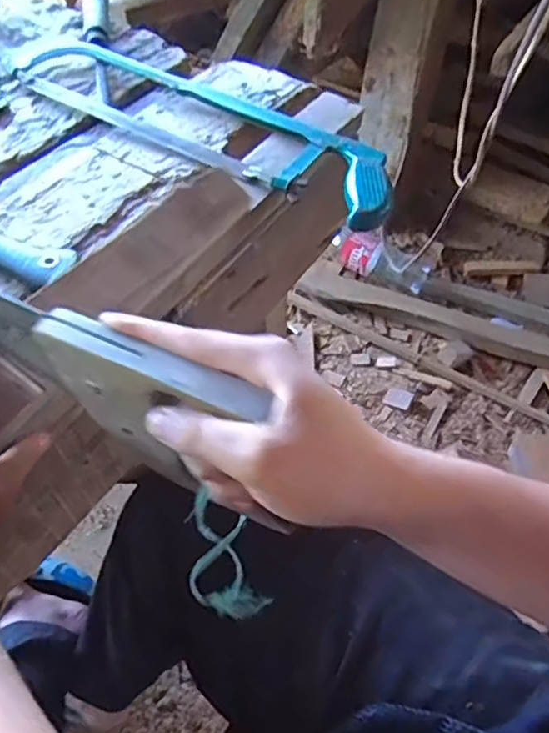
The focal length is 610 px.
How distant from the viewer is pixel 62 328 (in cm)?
31.2

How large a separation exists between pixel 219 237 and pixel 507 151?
1.33 meters

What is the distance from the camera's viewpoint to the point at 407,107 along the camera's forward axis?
1355 mm

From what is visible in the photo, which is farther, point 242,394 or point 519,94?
point 519,94

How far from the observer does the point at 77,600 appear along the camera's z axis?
81.9 cm

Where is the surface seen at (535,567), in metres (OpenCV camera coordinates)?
(0.130, 0.100, 0.302)

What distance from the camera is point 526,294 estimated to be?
1527 millimetres

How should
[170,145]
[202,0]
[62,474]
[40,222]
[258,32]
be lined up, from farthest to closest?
[202,0] → [258,32] → [170,145] → [40,222] → [62,474]

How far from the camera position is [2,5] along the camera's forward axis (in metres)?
0.78

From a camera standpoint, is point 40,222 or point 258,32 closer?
point 40,222

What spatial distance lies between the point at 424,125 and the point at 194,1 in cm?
62.1

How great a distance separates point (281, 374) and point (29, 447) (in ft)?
0.64

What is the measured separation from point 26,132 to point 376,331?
3.063 ft

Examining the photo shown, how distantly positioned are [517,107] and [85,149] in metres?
1.25

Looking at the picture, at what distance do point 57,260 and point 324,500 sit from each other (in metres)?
0.31

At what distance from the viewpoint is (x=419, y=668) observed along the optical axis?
0.40 meters

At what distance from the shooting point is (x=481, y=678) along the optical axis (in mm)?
392

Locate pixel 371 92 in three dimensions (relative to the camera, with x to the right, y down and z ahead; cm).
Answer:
(21.8, -61.7, 143.3)

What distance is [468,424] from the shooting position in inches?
50.16

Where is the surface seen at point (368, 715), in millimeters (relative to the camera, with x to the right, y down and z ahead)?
(61, 225, 385)

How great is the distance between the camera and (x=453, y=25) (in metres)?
1.48

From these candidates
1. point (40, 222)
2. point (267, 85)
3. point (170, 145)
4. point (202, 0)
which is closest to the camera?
point (40, 222)
